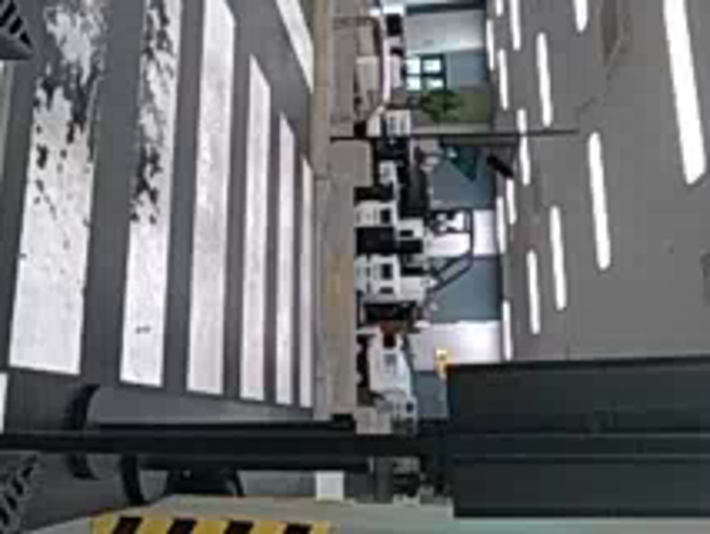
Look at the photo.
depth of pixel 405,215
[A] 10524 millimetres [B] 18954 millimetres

[A]

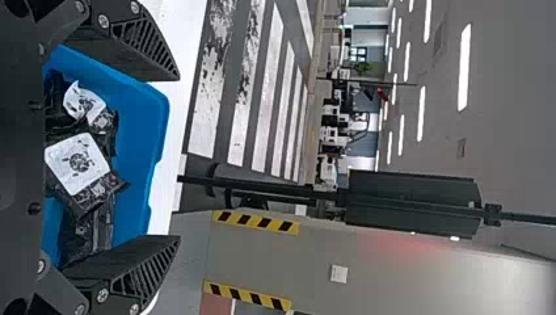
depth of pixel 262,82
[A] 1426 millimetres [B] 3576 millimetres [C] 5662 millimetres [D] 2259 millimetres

[B]

